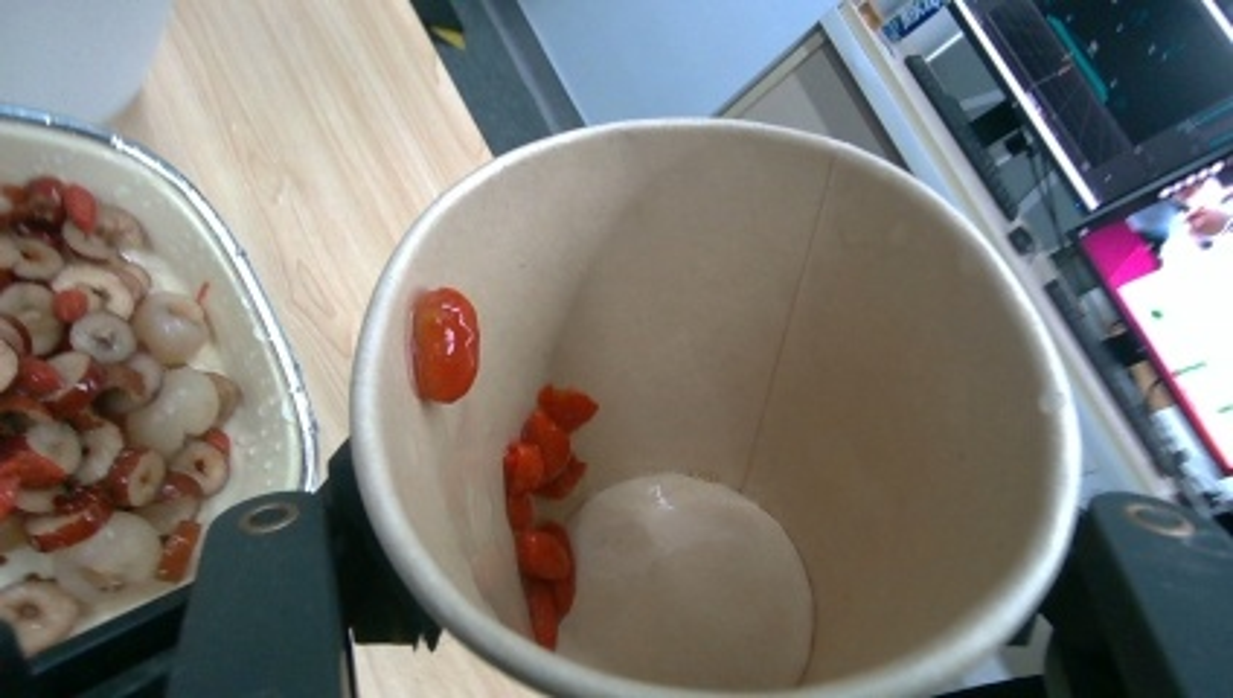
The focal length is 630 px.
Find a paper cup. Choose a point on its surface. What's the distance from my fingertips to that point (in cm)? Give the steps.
Where the fingertips would meet: pixel (664, 385), depth ~ 11.2 cm
Paper cup: pixel (713, 405), depth ~ 15.8 cm
Forward = object depth - fingertip depth = 15.8 - 11.2 = 4.6 cm
Right of the fingertips ~ 1.6 cm
Down from the fingertips ~ 0.8 cm
Straight-line distance = sqrt(forward**2 + right**2 + down**2) = sqrt(4.6**2 + 1.6**2 + 0.8**2) = 4.9 cm
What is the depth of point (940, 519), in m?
0.09
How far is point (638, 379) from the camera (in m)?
0.15
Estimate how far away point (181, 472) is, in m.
0.17
